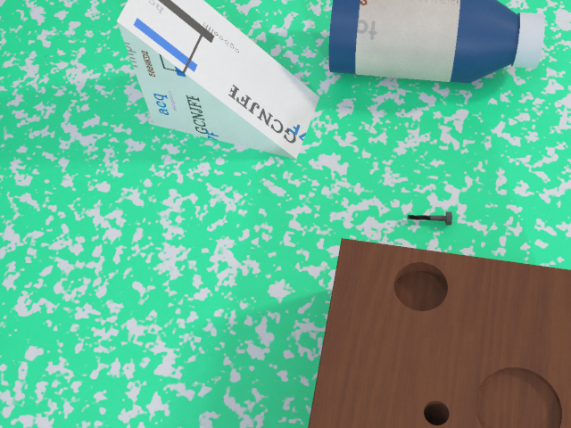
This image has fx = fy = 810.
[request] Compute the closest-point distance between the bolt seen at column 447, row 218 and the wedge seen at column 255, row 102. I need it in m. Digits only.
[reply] 0.07
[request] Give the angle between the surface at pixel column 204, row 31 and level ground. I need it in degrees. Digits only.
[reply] 45
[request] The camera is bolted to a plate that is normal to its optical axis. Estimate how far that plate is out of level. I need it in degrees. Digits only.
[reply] 29
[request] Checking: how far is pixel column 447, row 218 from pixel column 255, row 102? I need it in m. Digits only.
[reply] 0.12
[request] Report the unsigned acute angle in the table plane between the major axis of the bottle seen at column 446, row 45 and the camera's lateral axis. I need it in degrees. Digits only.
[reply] 9
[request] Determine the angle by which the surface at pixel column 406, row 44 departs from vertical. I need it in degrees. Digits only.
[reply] 34
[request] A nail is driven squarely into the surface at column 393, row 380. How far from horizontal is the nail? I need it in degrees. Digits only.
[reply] 90
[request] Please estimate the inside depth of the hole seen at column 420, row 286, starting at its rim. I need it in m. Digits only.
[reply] 0.01
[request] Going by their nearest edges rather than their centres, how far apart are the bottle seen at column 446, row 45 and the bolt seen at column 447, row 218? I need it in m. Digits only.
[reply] 0.08
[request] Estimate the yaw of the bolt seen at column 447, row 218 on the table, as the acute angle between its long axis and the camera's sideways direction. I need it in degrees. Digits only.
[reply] 4
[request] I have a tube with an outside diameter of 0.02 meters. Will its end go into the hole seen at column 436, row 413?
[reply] No.
